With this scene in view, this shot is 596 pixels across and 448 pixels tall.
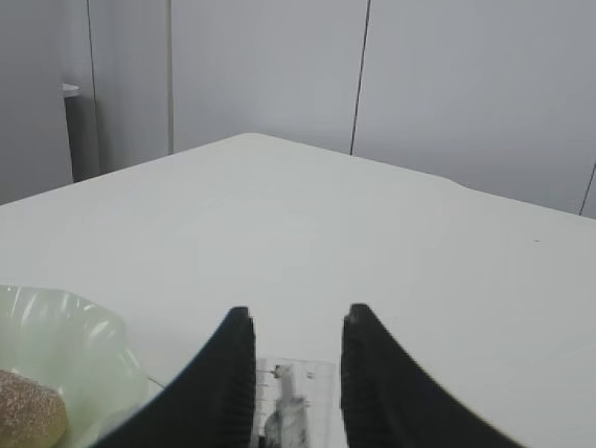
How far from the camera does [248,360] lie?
103 millimetres

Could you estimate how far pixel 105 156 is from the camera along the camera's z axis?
1418 millimetres

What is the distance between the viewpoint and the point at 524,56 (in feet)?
2.492

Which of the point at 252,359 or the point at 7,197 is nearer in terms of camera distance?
the point at 252,359

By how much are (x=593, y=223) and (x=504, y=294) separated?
26.8 cm

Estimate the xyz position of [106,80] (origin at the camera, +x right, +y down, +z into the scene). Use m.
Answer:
(-0.484, -0.363, 1.298)

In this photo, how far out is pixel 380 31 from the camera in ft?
2.788

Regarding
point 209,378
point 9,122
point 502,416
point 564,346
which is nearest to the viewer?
point 209,378

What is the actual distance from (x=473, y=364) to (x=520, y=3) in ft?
1.871

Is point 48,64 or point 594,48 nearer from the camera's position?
point 594,48

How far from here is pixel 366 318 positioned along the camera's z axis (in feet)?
0.357

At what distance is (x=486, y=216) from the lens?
0.688 metres

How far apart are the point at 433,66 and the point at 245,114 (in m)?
0.392

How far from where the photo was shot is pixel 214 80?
3.445 ft

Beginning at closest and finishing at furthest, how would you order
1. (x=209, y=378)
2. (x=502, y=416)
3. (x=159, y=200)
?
(x=209, y=378), (x=502, y=416), (x=159, y=200)

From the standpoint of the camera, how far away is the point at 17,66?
3.509ft

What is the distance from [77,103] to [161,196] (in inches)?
34.44

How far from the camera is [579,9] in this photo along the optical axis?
0.704 meters

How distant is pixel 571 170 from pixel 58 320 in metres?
0.739

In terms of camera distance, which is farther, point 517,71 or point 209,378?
point 517,71

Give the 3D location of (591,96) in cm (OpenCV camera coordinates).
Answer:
(42.2, -18.3, 73.7)

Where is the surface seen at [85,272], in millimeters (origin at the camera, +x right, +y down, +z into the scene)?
(-205, 47, 500)

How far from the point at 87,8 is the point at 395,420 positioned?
1.389 meters
